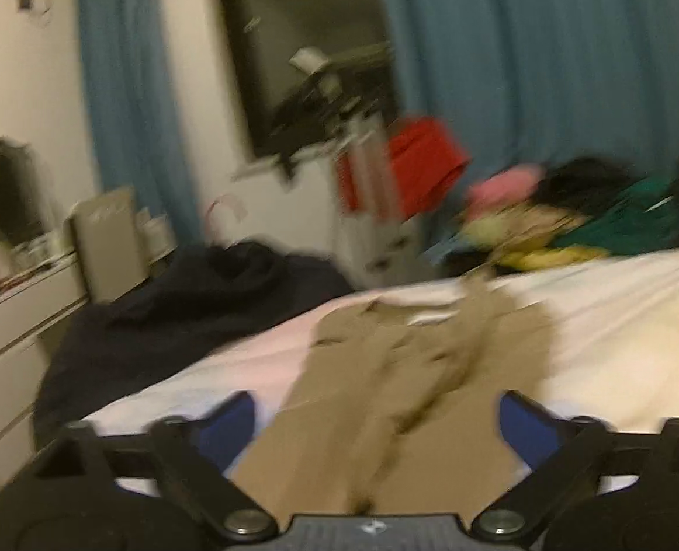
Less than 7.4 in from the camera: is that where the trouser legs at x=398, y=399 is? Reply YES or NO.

NO

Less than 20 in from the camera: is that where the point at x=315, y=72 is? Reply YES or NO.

NO

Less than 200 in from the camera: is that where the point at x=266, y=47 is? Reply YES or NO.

YES

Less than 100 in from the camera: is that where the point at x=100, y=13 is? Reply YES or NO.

YES

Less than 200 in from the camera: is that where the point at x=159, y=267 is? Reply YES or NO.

YES

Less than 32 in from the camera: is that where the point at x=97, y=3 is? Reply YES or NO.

NO

